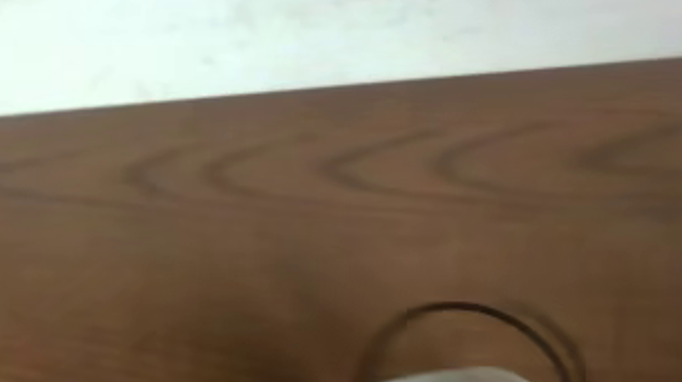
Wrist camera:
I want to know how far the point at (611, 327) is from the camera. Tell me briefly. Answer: 44 cm, roughly.
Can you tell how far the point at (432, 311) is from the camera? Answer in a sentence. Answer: The point at (432, 311) sits about 48 cm away.
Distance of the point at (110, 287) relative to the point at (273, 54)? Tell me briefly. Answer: roughly 25 cm
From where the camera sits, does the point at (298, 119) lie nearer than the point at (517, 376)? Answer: no
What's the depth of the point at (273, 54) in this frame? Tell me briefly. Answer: Around 66 cm.
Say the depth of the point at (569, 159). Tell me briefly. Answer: 54 cm.
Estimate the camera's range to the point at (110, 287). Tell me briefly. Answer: Roughly 58 cm.
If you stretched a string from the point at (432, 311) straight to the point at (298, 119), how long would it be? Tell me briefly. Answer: Roughly 25 cm in a straight line.
